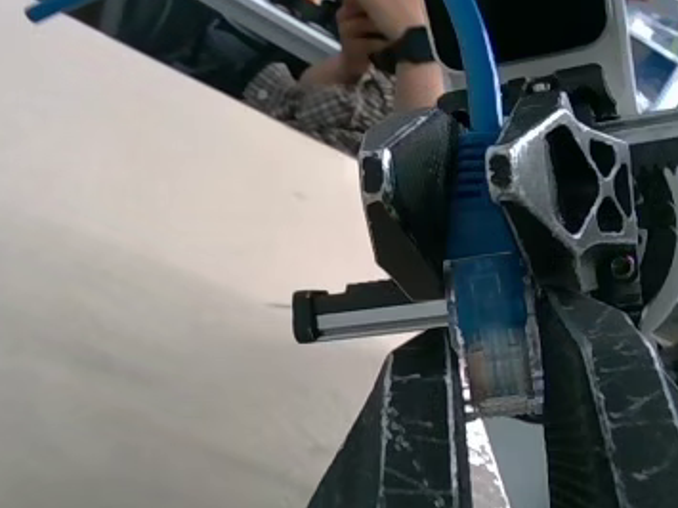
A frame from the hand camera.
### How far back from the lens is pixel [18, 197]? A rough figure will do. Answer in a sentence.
From the lens, pixel [18, 197] is about 0.32 m away.

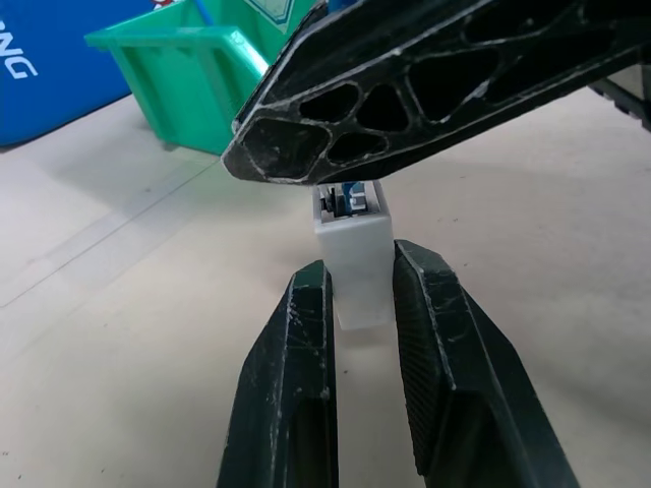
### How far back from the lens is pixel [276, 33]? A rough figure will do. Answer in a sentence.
From the lens, pixel [276, 33] is about 0.26 m away.

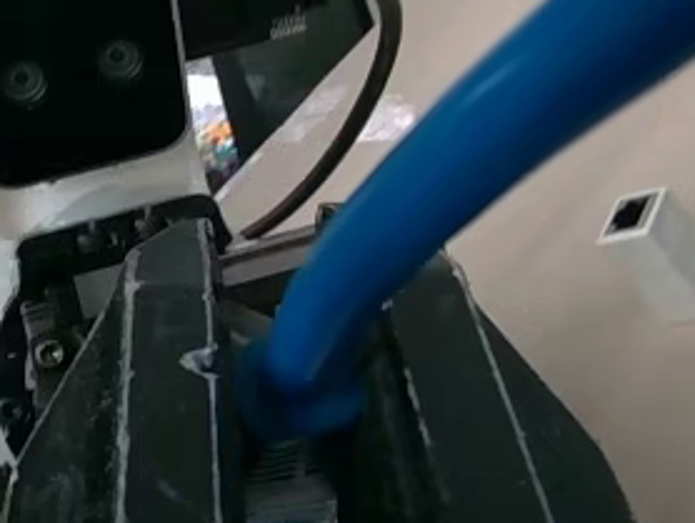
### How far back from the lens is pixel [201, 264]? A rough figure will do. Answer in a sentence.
From the lens, pixel [201, 264] is about 0.08 m away.

